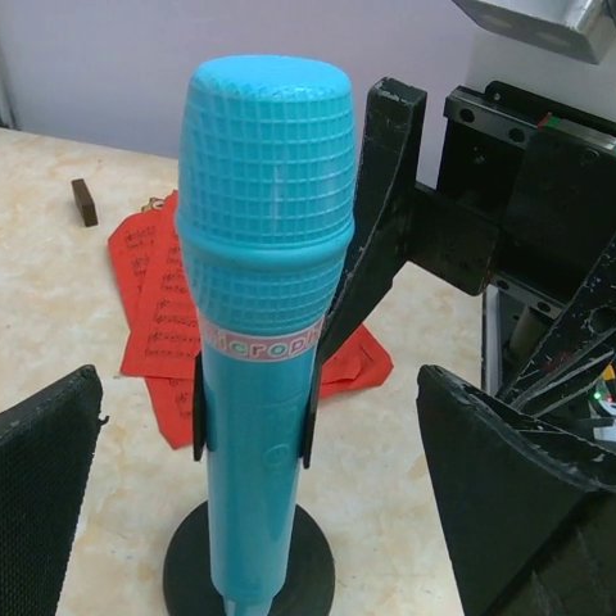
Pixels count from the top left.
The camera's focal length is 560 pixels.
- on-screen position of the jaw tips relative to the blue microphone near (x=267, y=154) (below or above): below
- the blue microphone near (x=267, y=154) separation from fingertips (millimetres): 61
